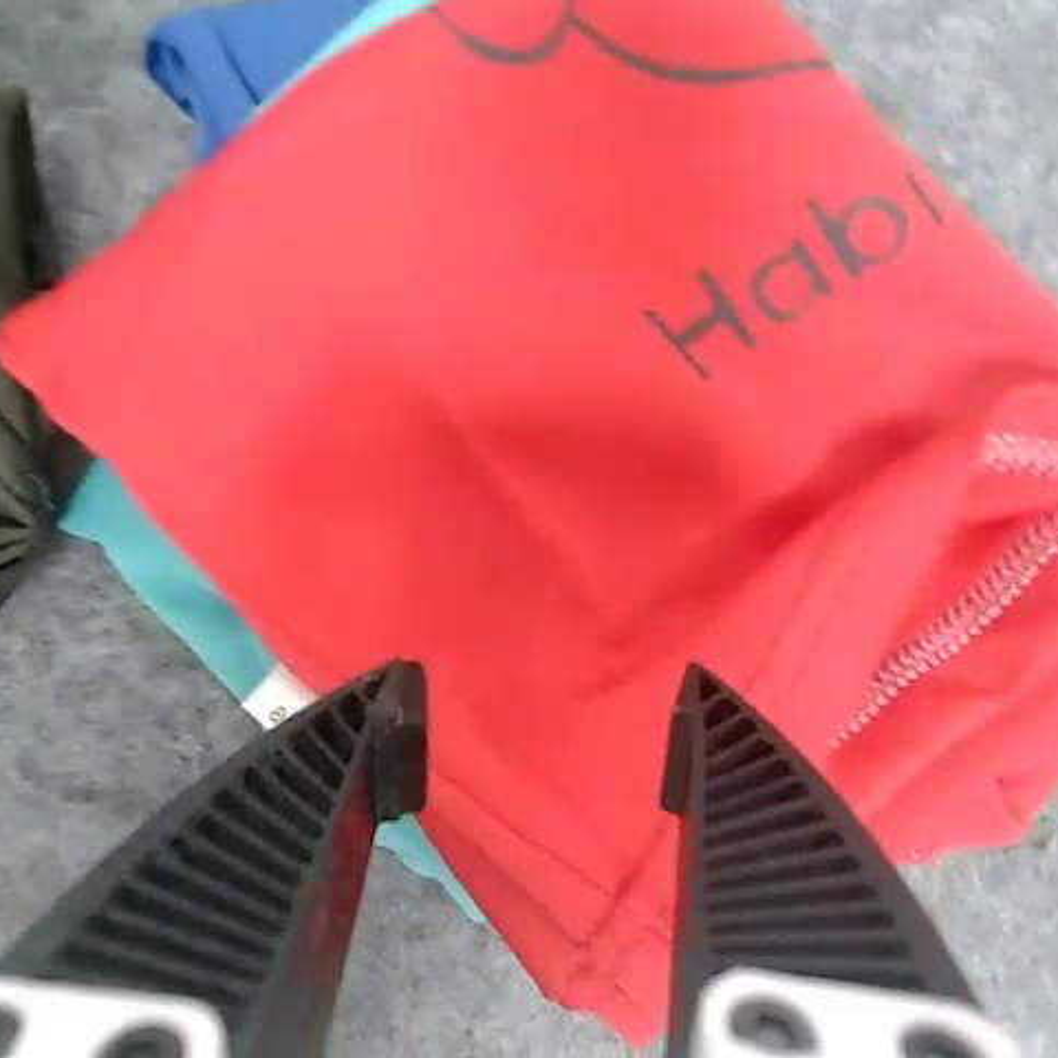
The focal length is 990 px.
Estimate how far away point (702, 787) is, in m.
0.106
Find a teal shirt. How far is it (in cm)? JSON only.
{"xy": [144, 554], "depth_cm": 19.3}
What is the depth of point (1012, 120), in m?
0.259
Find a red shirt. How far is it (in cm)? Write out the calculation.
Position in the image: (538, 397)
Edge pixels: (312, 69), (980, 846)
Span in the image = √((980 − 312)² + (846 − 69)²) = 1025 px
True span ≈ 17.8 cm
Distance from the camera = focal length × true span ÷ span in the image = 990 × 17.8 ÷ 1025 = 17.2 cm
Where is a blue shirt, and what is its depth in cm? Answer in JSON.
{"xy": [230, 58], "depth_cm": 17.9}
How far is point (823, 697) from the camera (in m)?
0.168
